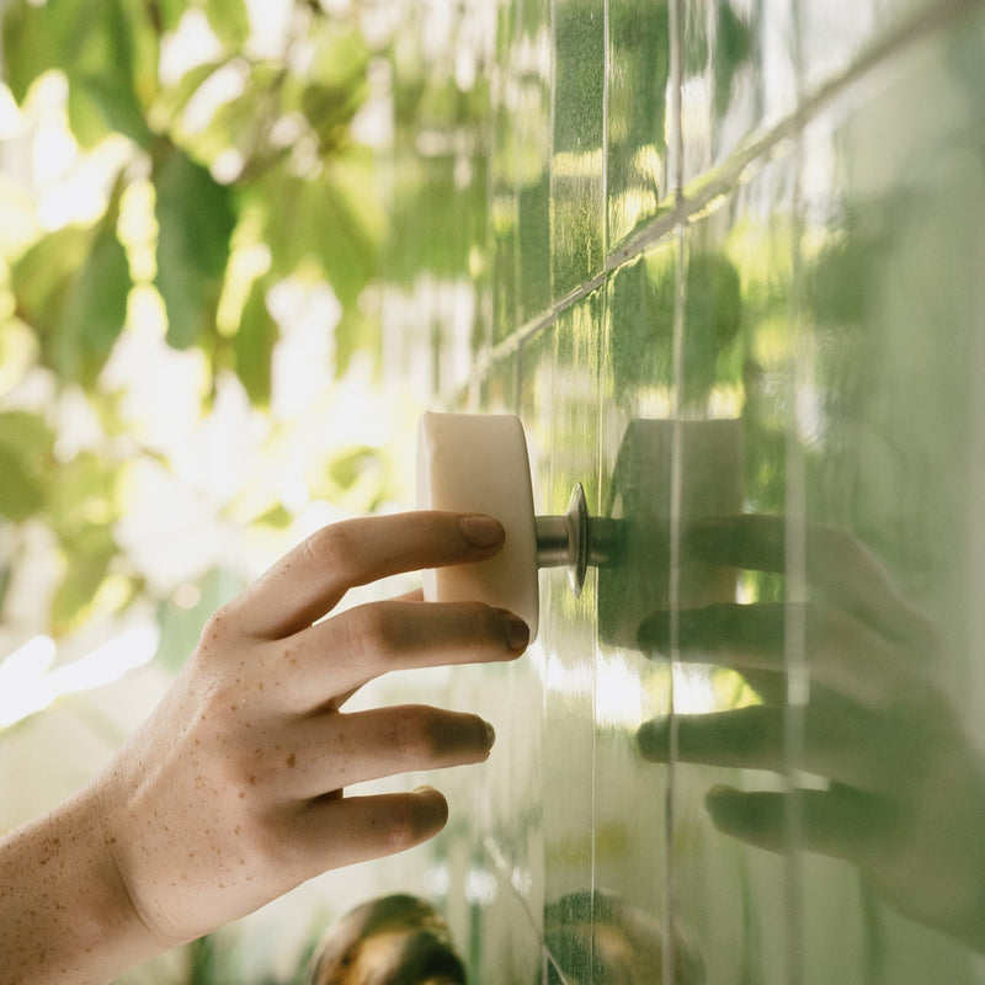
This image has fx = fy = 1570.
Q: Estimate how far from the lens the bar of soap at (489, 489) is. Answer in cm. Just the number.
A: 40.3
